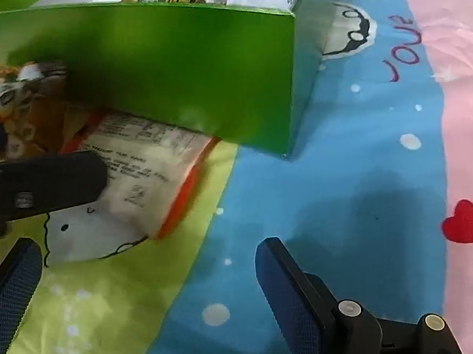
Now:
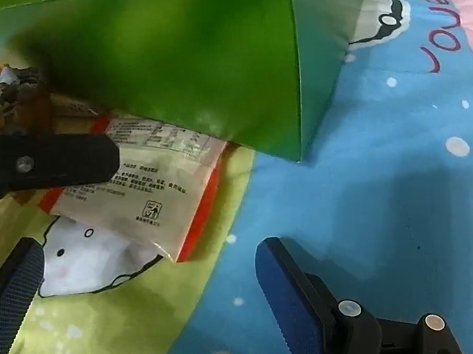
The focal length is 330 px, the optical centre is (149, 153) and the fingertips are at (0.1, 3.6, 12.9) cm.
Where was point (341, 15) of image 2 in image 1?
[318, 31]
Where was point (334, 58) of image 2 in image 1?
[312, 69]
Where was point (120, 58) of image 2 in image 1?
[111, 65]
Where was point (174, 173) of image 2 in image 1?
[159, 165]
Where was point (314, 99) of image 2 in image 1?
[298, 104]
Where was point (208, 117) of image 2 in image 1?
[196, 115]
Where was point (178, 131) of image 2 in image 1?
[166, 130]
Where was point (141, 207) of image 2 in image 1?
[129, 190]
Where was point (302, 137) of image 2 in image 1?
[289, 137]
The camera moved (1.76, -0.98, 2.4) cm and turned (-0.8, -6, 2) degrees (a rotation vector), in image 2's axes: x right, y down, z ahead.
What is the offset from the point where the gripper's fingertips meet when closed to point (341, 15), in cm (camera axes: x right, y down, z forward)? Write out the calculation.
Match in image 1: (318, 31)
Lens distortion: too large to triangulate
Depth by eye: about 12.4 cm
Right of the camera: about 8.8 cm
Down from the camera: about -6.4 cm
From the fingertips = (right, down, depth) - fingertips = (8.8, -6.4, 12.4) - (0.1, 3.6, 12.9) = (8.7, -10.0, -0.5) cm
Would closing now pinch that exact spot? no
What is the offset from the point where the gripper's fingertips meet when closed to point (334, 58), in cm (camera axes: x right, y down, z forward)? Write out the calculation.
Match in image 1: (312, 69)
Lens distortion: too large to triangulate
Depth by eye: about 12.8 cm
Right of the camera: about 8.4 cm
Down from the camera: about -4.3 cm
From the fingertips = (right, down, depth) - fingertips = (8.4, -4.3, 12.8) - (0.1, 3.6, 12.9) = (8.3, -7.9, -0.1) cm
Would closing now pinch that exact spot? no
